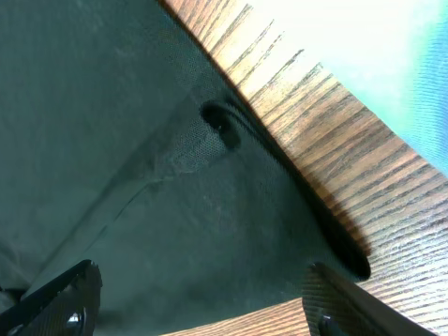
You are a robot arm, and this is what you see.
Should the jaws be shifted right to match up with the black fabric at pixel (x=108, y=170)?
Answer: no
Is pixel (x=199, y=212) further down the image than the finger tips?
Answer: no
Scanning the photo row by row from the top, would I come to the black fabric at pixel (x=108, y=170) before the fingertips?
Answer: yes
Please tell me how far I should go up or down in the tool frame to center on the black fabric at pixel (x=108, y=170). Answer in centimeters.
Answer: down: 2.1 centimeters
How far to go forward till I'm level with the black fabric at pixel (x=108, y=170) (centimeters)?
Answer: 12.3 centimeters
